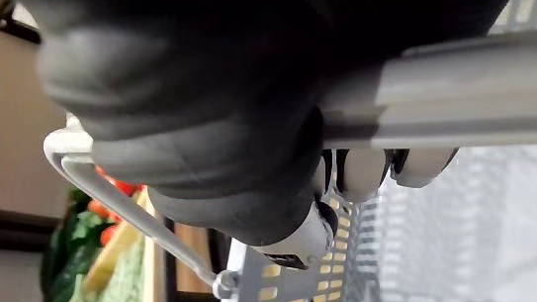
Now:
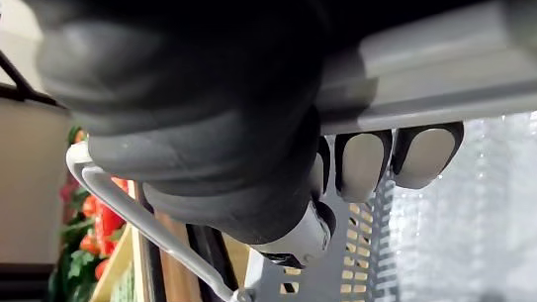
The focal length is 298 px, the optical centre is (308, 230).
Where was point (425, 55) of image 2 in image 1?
moved
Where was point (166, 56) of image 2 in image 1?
on the gripper
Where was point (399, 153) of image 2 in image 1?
on the gripper
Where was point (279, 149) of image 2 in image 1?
on the gripper
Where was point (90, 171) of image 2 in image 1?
on the gripper
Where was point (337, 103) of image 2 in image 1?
on the gripper
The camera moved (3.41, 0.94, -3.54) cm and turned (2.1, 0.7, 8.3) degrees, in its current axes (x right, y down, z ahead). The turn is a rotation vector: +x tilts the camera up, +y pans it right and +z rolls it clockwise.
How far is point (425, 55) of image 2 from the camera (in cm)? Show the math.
Match in image 1: it moved, so can't triangulate
Estimated depth ≈ 5.7 cm
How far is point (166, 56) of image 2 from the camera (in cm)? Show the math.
Match in image 1: it moves with the camera, so can't triangulate
Estimated depth ≈ 4.1 cm
